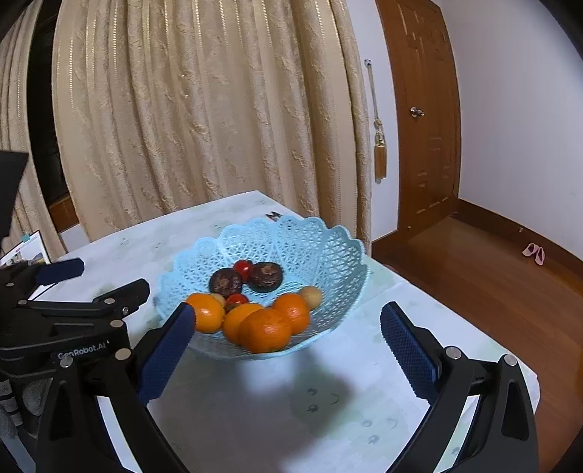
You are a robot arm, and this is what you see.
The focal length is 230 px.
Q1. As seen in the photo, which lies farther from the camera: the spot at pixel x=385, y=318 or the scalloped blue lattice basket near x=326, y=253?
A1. The scalloped blue lattice basket near x=326, y=253.

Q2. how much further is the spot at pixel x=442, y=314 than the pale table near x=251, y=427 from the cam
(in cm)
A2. 6.6 centimeters.

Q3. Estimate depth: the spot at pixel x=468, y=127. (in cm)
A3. 148.8 centimeters.

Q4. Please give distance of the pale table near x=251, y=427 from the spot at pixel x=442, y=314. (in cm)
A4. 20.4 centimeters.

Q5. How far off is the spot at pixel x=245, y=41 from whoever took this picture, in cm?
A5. 58.6 centimeters.

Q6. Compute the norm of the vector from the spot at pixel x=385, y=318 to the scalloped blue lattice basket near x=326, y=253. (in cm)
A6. 17.1 centimeters.

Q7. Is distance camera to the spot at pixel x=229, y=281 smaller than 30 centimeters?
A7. Yep.

